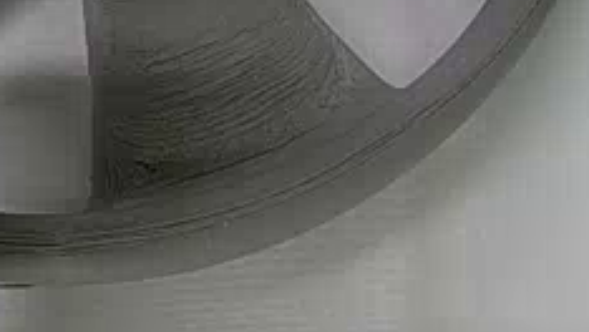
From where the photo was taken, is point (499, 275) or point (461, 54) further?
point (499, 275)

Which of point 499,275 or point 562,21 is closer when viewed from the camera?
point 499,275

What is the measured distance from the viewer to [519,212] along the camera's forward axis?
0.596 feet

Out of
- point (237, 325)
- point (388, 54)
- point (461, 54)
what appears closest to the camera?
point (461, 54)

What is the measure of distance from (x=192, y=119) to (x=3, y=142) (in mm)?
60

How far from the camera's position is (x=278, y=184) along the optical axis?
12.6cm

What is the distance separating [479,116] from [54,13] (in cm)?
14.4

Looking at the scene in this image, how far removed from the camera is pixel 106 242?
11.7cm

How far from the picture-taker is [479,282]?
6.87 inches

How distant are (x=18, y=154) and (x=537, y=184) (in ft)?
0.54

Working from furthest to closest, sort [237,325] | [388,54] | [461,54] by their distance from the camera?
[388,54] → [237,325] → [461,54]

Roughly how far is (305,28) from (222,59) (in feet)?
0.10

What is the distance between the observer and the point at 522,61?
7.70 inches

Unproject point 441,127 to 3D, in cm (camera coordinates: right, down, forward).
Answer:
(3.6, -0.9, 13.9)

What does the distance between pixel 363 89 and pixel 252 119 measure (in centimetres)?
3.6

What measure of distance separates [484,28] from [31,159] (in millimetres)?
134

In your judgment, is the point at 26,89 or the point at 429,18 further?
the point at 429,18

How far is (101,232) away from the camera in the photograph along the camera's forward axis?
11.7 cm

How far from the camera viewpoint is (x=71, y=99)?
0.17 m

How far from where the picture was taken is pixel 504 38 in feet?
0.47

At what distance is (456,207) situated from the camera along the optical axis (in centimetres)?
18.0

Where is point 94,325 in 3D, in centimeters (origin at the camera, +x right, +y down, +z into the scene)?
(-6.1, 4.9, 15.7)

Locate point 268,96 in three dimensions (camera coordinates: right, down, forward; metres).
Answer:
(-0.009, -0.021, 0.173)
